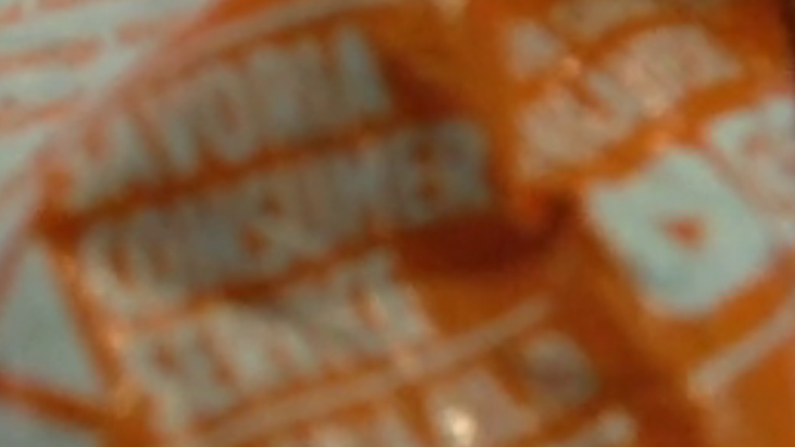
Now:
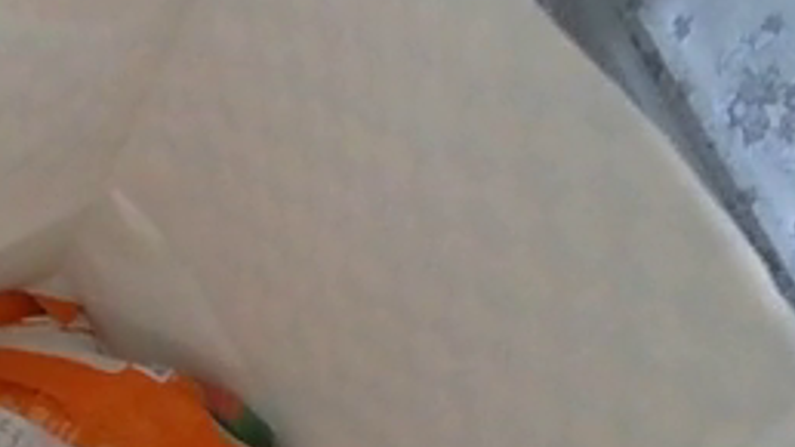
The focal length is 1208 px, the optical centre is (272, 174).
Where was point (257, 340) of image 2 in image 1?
out of view
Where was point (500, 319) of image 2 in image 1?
out of view
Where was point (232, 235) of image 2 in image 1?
out of view
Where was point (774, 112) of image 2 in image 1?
out of view
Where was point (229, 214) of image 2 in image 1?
out of view
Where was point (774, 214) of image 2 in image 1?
out of view
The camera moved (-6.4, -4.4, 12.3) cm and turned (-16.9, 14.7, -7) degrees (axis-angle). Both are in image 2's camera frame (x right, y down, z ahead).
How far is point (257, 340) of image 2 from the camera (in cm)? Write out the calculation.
Match in image 1: out of view, so can't triangulate
Depth ≈ 35.6 cm
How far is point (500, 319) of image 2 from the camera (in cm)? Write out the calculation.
Match in image 1: out of view, so can't triangulate
Depth ≈ 25.0 cm
